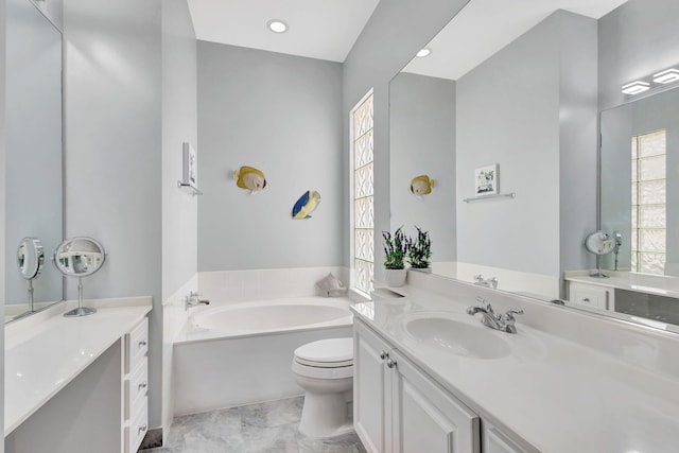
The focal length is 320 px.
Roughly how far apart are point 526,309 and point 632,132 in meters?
0.64

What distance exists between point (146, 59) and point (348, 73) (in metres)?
1.83

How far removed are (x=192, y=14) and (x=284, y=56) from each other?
862mm

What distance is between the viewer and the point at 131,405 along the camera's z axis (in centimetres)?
148

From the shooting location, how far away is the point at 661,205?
83 centimetres

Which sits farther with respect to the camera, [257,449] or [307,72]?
[307,72]

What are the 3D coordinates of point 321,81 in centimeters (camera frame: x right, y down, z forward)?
(-18, -146, 325)

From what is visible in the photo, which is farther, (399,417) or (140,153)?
(140,153)

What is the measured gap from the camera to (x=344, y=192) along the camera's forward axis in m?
3.27

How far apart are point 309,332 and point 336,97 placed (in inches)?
90.5

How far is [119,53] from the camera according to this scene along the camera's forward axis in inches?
69.6

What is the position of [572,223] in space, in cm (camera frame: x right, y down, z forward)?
(75, -1, 104)

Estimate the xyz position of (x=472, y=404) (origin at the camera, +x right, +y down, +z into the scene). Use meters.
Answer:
(0.31, 0.42, 0.76)

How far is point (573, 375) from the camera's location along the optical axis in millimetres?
810

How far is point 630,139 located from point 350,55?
8.70 ft

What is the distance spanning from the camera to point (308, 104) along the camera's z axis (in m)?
3.21

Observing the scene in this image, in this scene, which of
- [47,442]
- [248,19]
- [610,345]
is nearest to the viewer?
[610,345]

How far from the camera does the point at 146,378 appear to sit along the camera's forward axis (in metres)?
1.75

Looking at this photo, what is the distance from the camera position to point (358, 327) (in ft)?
5.12

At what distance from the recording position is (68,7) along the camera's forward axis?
1.75 m

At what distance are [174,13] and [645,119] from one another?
96.1 inches

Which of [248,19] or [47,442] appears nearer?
[47,442]

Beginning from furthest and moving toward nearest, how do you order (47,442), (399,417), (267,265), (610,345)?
1. (267,265)
2. (47,442)
3. (399,417)
4. (610,345)
